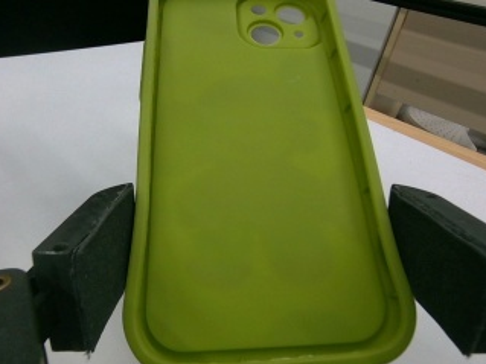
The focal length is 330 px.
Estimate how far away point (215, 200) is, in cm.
9.6
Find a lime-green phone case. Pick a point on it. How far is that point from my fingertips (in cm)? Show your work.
Where the fingertips would meet: at (256, 207), depth ≈ 11.2 cm
Lime-green phone case: at (268, 285), depth ≈ 8.8 cm
Forward = object depth − fingertip depth = 8.8 − 11.2 = -2.4 cm
Right of the fingertips ≈ 0.1 cm
Down from the fingertips ≈ 1.9 cm
Straight-line distance = √(forward² + right² + down²) = √((-2.4)² + 0.1² + 1.9²) = 3.1 cm
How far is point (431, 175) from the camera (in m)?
0.320
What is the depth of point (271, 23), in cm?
14.0
